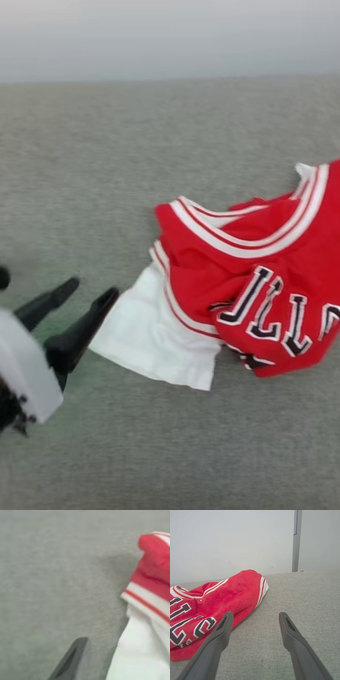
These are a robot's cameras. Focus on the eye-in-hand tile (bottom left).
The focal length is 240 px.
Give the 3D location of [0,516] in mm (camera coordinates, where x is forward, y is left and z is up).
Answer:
(251, 79, 75)

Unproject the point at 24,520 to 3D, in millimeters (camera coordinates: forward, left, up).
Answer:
(254, 58, 73)

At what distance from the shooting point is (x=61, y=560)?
0.23m

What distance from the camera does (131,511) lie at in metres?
0.32

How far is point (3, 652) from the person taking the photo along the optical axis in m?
0.17

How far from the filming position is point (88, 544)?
0.26 meters

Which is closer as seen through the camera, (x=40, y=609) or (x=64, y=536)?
(x=40, y=609)

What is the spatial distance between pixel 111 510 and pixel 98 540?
0.07 meters

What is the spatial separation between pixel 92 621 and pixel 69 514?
0.14m

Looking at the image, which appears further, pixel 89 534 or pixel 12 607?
pixel 89 534

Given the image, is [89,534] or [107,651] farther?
[89,534]

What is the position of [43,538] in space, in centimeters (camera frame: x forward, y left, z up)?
(24.5, 3.9, 5.5)

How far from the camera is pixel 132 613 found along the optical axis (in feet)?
0.69

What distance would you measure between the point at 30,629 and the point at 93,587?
0.07m

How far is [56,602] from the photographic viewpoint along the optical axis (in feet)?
0.66

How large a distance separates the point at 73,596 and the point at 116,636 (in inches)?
1.95

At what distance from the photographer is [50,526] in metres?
0.26

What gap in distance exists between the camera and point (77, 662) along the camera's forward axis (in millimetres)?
90

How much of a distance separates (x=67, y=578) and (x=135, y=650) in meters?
0.09

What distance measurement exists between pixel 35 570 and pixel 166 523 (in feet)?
0.70

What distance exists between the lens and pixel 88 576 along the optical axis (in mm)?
227
